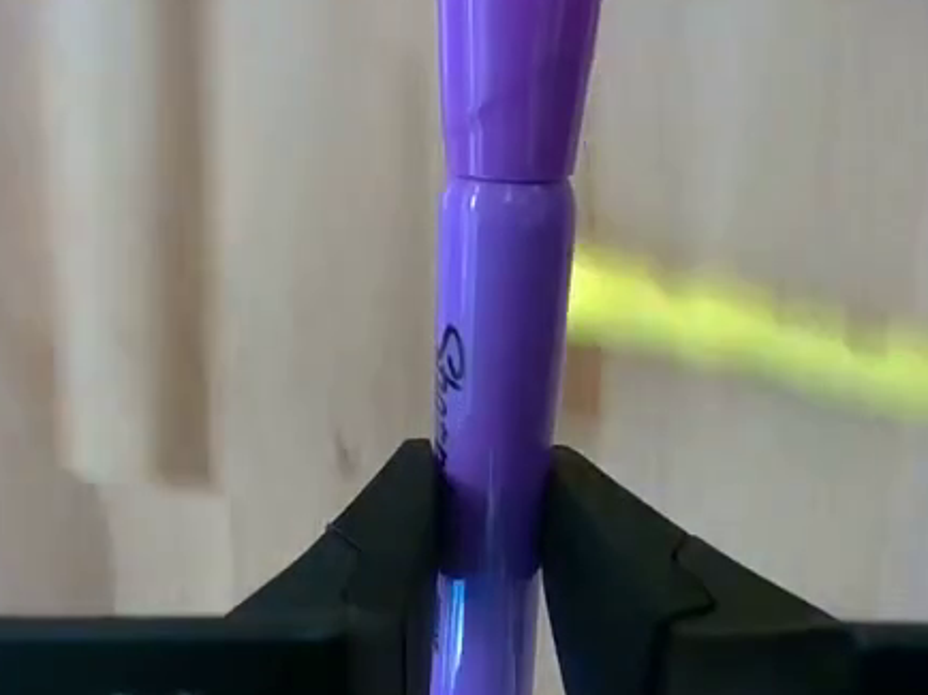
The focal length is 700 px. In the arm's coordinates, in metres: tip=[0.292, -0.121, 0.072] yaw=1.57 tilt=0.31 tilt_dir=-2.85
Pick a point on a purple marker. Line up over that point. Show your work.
Purple marker: pixel (505, 291)
Going straight down, the gripper lands at: (499, 483)
Error right in the image ≈ 0.001 m
Error up in the image ≈ 0.029 m
Image right, in the arm's axes = (cos(yaw), sin(yaw)) = (cos(1.57), sin(1.57)) = (0.001, 1.000)
Image up, in the arm's axes = (-sin(yaw), cos(yaw)) = (-1.000, 0.001)
Move = error right × image right + error up × image up = 0.001 × (0.001, 1.000) + 0.029 × (-1.000, 0.001) = (-0.029, 0.001) m
New position = tip + move = (0.292, -0.121) + (-0.029, 0.001) = (0.263, -0.120) m
Distance to move = √((-0.029)² + 0.001²) = 0.029 m
Lined up already (within 0.02 m)? 0.029 ≥ 0.02, so no
